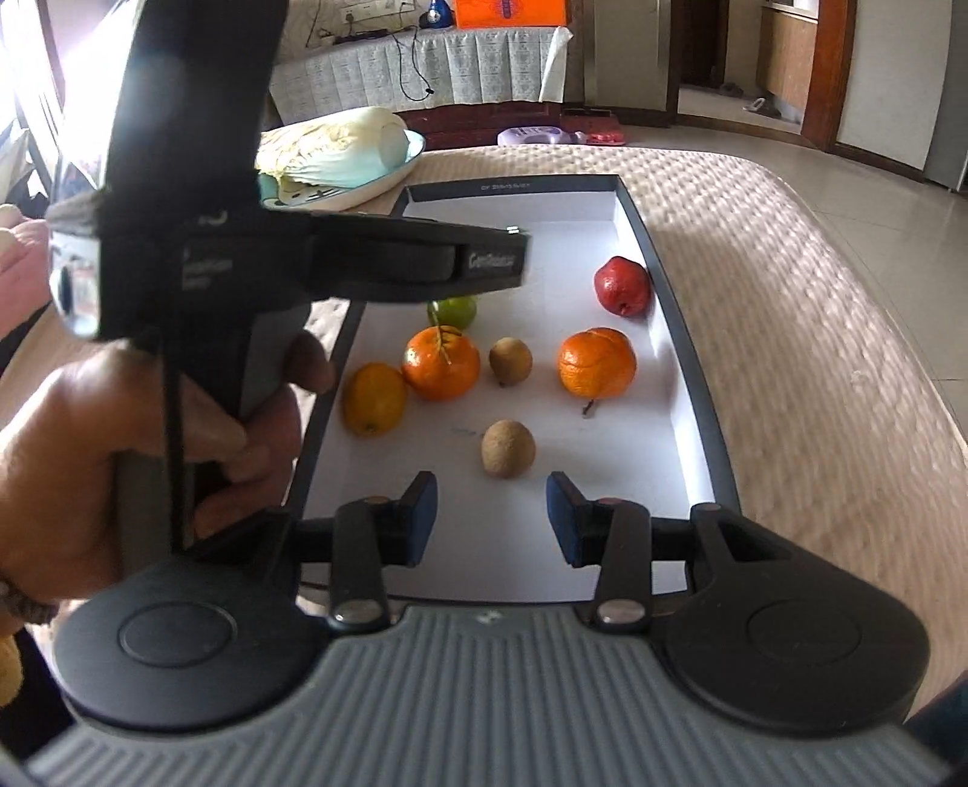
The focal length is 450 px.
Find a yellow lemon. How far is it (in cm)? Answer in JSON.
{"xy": [374, 400], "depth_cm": 20.8}
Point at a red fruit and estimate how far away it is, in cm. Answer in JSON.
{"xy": [622, 285], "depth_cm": 24.9}
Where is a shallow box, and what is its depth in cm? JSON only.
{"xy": [690, 388], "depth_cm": 19.3}
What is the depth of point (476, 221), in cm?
34.1
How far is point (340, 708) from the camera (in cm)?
3.8
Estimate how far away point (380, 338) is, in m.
0.269
